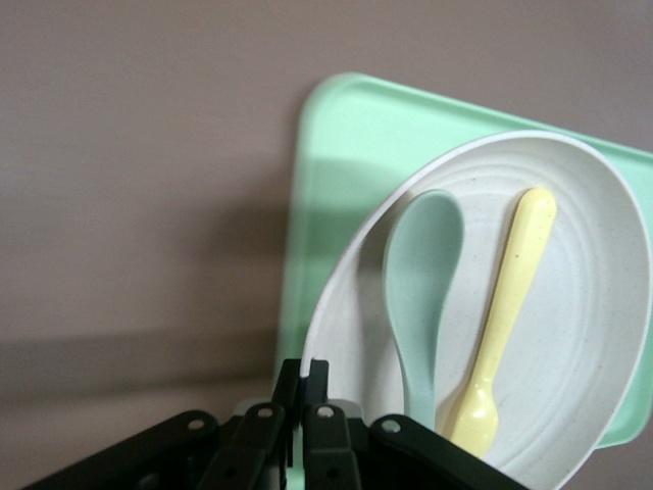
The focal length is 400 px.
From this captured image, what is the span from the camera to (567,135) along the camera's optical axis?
0.298 meters

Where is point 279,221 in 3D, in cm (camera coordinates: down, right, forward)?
(-1.6, -2.8, 21.8)

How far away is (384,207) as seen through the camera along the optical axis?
0.147 meters

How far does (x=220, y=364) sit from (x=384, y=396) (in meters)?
0.090

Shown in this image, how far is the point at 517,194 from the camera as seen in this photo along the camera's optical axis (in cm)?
18.2

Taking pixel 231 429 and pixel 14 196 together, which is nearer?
pixel 231 429

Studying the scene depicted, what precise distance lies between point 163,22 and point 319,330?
161 mm

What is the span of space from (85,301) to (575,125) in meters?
0.350

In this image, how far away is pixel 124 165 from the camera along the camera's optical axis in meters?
0.187

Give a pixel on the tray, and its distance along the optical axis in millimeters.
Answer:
(347, 134), 225 millimeters

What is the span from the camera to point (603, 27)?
0.304 m

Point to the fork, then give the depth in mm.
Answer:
[504,327], 195 mm

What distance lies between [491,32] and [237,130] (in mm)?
186

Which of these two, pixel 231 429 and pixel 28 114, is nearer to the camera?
pixel 231 429

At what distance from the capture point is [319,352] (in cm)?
16.1

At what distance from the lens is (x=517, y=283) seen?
0.191 meters

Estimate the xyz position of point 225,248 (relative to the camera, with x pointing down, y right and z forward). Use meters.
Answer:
(0.000, -0.055, 0.209)

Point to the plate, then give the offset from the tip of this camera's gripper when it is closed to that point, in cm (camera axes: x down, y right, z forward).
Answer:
(592,337), offset (-1.4, 15.5, 5.2)

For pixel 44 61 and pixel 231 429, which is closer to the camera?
pixel 231 429

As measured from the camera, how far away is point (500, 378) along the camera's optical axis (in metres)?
0.206
